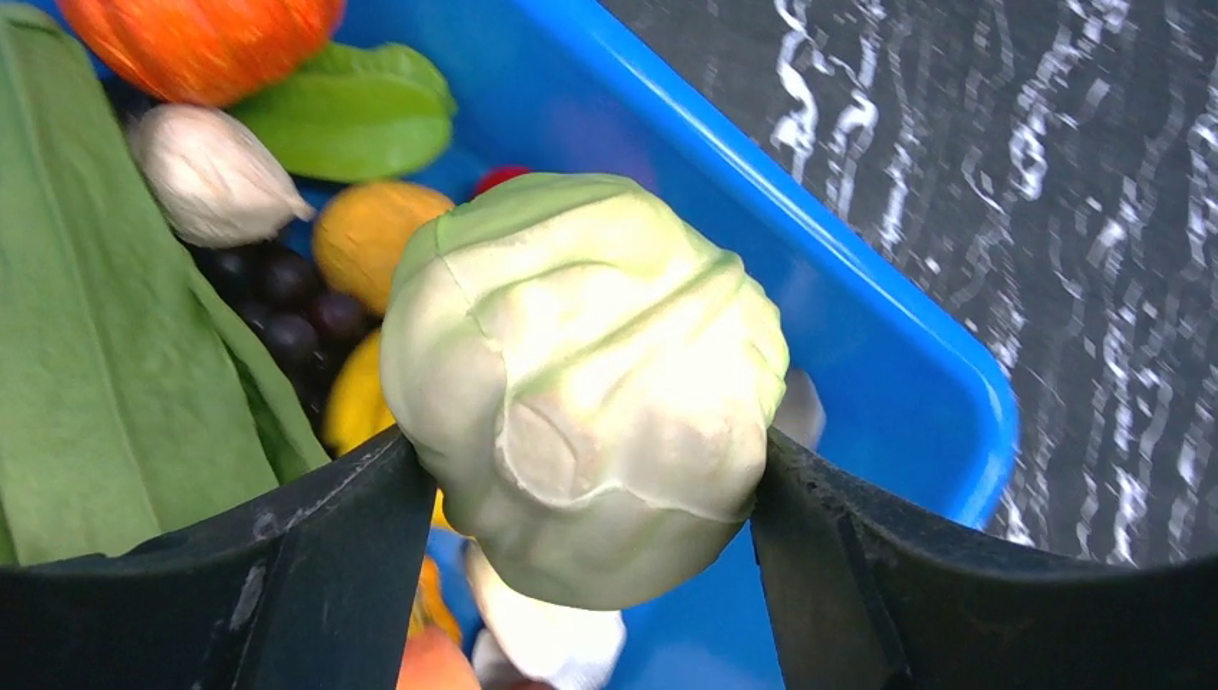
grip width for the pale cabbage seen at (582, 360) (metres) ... 0.070
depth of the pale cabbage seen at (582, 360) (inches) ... 3.9
